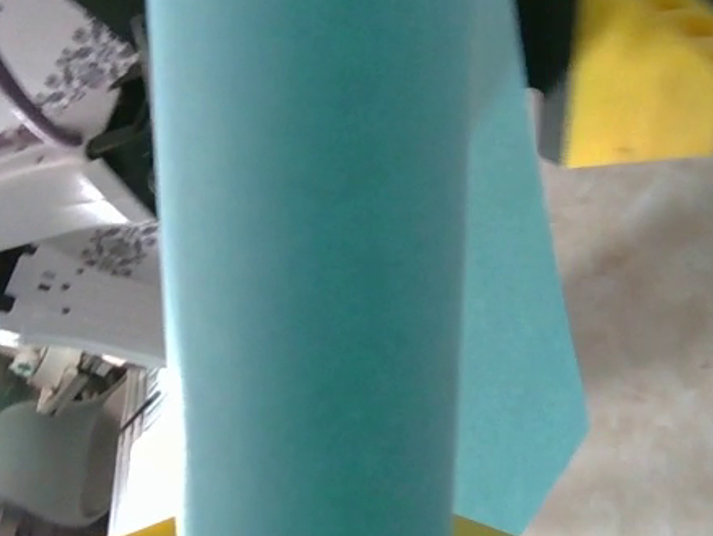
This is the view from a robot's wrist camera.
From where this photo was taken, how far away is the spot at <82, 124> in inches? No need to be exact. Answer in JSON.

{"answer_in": 12}

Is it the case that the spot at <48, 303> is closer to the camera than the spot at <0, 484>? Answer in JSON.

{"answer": true}

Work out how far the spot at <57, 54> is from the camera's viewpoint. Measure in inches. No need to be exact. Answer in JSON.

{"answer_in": 25}

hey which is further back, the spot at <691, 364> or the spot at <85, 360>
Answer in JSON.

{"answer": "spot at <85, 360>"}

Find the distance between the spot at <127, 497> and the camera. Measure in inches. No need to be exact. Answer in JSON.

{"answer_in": 36}

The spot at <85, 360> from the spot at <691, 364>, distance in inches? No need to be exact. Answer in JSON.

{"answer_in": 47}

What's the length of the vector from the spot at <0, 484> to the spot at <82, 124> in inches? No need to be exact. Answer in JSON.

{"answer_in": 52}

